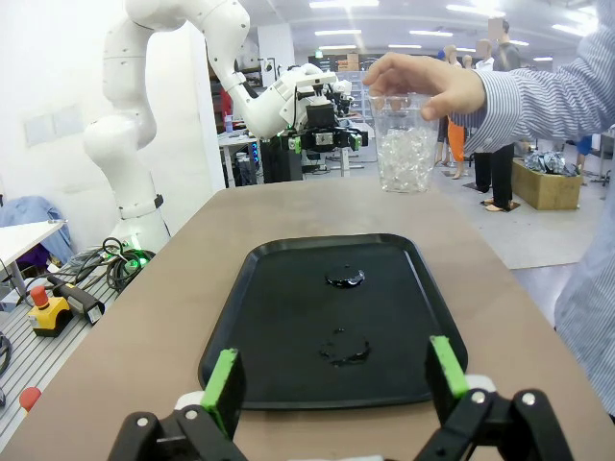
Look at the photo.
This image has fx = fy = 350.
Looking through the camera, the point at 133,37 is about 25.9 in away.
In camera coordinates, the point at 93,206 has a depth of 81.8 in.
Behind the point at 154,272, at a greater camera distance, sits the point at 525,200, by 95.4 in.
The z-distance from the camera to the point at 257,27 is 199.0 in.
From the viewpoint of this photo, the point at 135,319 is 16.7 in away.
